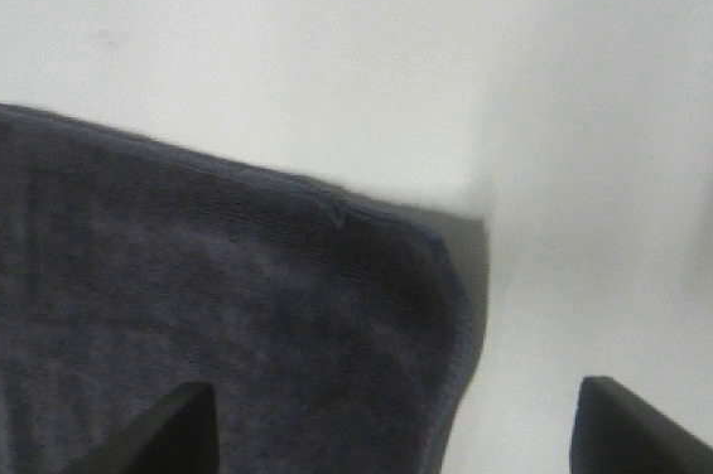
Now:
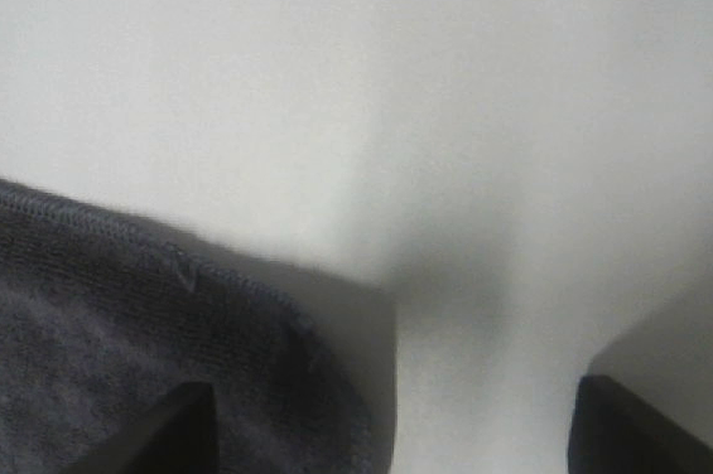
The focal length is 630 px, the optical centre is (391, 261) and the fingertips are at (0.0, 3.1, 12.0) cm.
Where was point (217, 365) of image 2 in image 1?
[357, 279]
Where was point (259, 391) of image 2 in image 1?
[387, 297]
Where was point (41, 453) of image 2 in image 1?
[197, 363]
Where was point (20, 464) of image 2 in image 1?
[177, 375]
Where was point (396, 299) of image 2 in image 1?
[492, 228]
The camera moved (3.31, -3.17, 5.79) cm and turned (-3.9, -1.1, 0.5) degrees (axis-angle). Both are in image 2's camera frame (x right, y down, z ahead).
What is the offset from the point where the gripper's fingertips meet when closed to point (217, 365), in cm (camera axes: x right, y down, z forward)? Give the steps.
Same point in image 1: (357, 279)
Lens distortion: small
Corrected for the turn = (357, 279) rotated by (3.9, 1.1, -0.5) degrees = (369, 236)
Disparity in x = 369 - 217 = 152 px
Pixels from centre = 369 - 391 = -22 px
Depth = (focal length · move right - pixels from centre · move ahead) / disparity = (630 · 3.31 - (-22) · 5.79) / 152 = (2085.3 - (-127.38)) / 152 = 2212.68 / 152 = 14.6 cm
Right of the camera = (x - centre x) · depth / focal length = (217 - 391) · 14.6 / 630 = -4.0 cm
Down from the camera = (y - centre y) · depth / focal length = (365 - 261) · 14.6 / 630 = 2.4 cm
Offset = (right, down, depth) - fingertips = (-4.0, 2.4, 14.6) - (0.0, 3.1, 12.0) = (-4.0, -0.7, 2.6) cm
Between the fingers? no
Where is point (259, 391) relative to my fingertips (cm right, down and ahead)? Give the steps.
Same point in image 1: (387, 297)
Lens distortion: small
Corrected for the turn = (387, 297) rotated by (3.9, 1.1, -0.5) degrees = (399, 254)
Disparity in x = 399 - 259 = 140 px
Pixels from centre = 399 - 391 = 8 px
Depth = (focal length · move right - pixels from centre · move ahead) / disparity = (630 · 3.31 - 8 · 5.79) / 140 = (2085.3 - 46.32) / 140 = 2038.98 / 140 = 14.6 cm
Right of the camera = (x - centre x) · depth / focal length = (259 - 391) · 14.6 / 630 = -3.1 cm
Down from the camera = (y - centre y) · depth / focal length = (391 - 261) · 14.6 / 630 = 3.0 cm
Offset = (right, down, depth) - fingertips = (-3.1, 3.0, 14.6) - (0.0, 3.1, 12.0) = (-3.1, -0.1, 2.6) cm
Between the fingers? no
